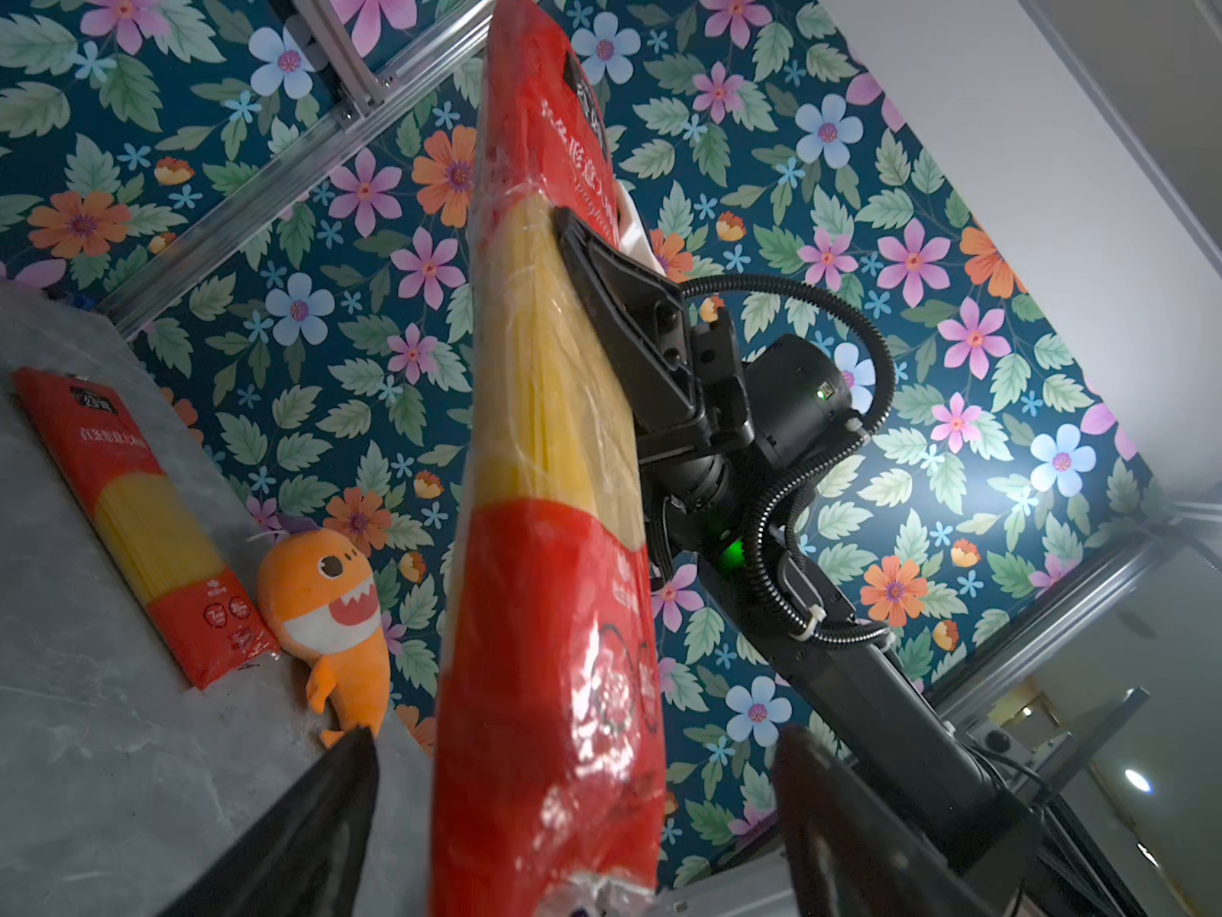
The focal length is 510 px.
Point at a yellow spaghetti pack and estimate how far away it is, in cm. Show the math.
Pixel: (186, 587)
Edges: (49, 373), (237, 666)
Size in pixels = √((237 − 49)² + (666 − 373)²) = 348 px
True size ≈ 28.3 cm
Depth = focal length × true size / size in pixels = 510 × 28.3 / 348 = 41.5 cm
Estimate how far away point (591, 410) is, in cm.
14.2
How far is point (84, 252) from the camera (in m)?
0.557
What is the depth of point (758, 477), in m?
0.271
